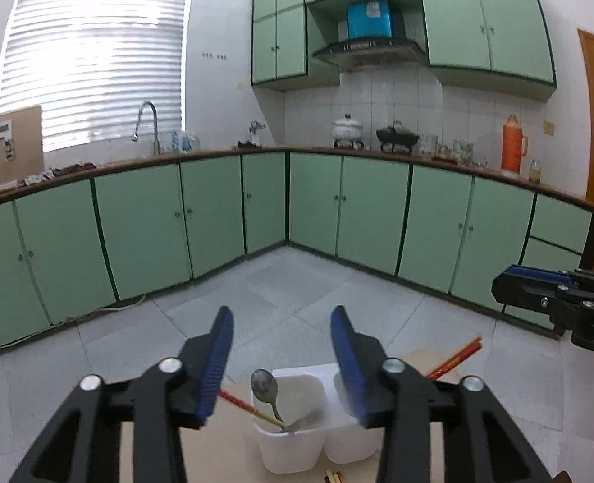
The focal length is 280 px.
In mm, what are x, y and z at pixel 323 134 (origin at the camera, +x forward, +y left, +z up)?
(2374, -245, 967)

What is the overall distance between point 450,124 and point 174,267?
2.05 metres

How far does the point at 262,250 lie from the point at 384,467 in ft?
6.98

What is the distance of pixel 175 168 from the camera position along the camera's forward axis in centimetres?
135.1

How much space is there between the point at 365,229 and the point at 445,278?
0.60m

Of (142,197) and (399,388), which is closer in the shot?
(399,388)

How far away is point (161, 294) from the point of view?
1.49 m

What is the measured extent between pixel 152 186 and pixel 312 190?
1090 mm

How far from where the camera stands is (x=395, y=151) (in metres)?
1.73

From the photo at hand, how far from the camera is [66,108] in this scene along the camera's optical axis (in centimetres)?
114.6

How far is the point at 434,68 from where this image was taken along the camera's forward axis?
124.2cm

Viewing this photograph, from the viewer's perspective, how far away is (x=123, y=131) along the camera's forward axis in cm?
151.4

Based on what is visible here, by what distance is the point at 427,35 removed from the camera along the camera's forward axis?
115.2 cm

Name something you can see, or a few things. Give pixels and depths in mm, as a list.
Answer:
- metal spoon (264, 386): 237 mm
- red chopstick (235, 402): 186 mm

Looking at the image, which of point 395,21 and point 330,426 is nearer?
point 330,426

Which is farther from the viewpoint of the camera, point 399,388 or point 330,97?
point 330,97

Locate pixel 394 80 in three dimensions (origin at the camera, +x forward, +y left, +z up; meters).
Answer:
(1.796, -0.765, 1.246)

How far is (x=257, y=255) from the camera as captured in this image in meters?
2.07
